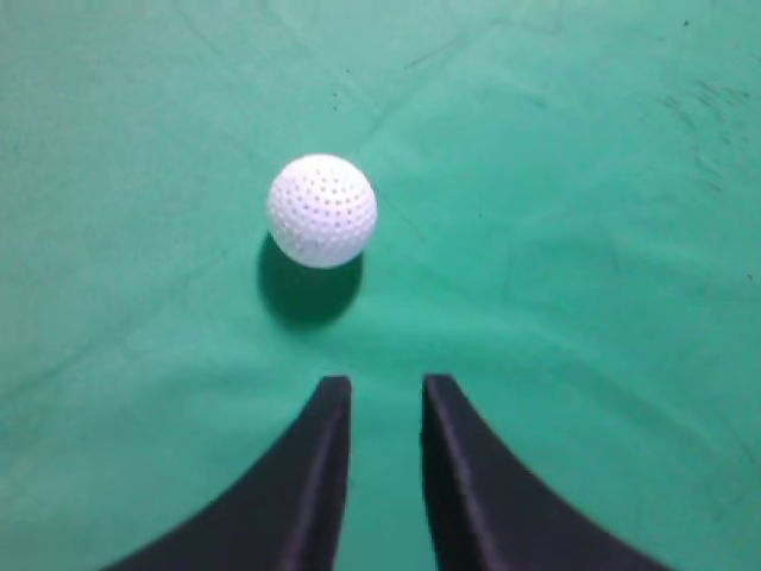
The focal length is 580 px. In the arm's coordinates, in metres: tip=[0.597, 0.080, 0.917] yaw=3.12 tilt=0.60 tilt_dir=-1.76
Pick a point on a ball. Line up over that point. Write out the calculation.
Ball: pixel (322, 211)
Where the gripper would land: (355, 409)
Gap right in the image ≈ -0.015 m
Gap up in the image ≈ 0.065 m
Image right, in the arm's axes = (cos(yaw), sin(yaw)) = (cos(3.12), sin(3.12)) = (-1.000, 0.022)
Image up, in the arm's axes = (-sin(yaw), cos(yaw)) = (-0.022, -1.000)
Move = gap right × image right + gap up × image up = -0.015 × (-1.000, 0.022) + 0.065 × (-0.022, -1.000) = (0.014, -0.065) m
Target = tip + move = (0.597, 0.080) + (0.014, -0.065) = (0.611, 0.015) m
Length of the move = √(0.014² + (-0.065)²) = 0.066 m
Lined up to begin with (within 0.02 m)? 0.066 ≥ 0.02, so no
